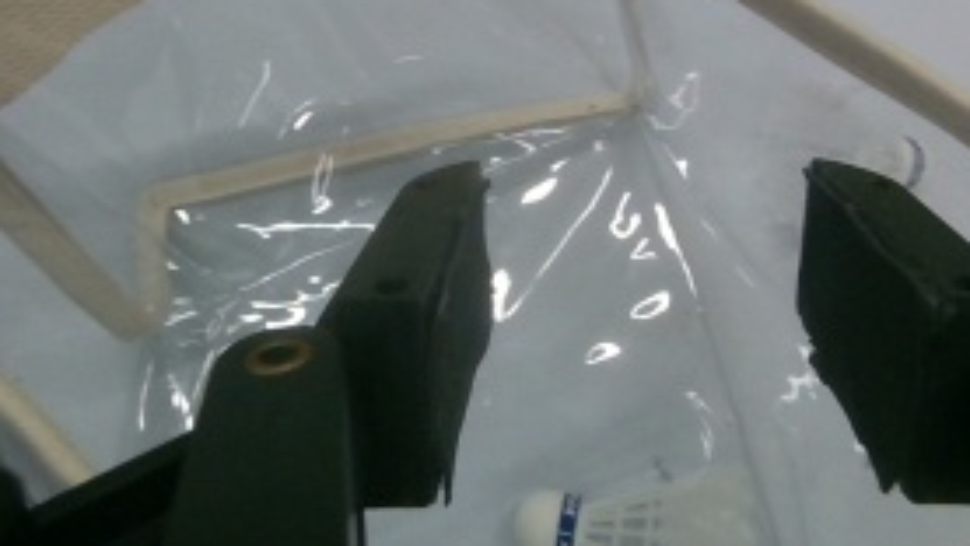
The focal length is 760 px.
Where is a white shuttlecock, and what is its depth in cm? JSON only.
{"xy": [660, 540], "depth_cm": 28.4}
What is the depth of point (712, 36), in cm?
36.8
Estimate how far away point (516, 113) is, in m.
0.326
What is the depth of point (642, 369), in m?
0.305
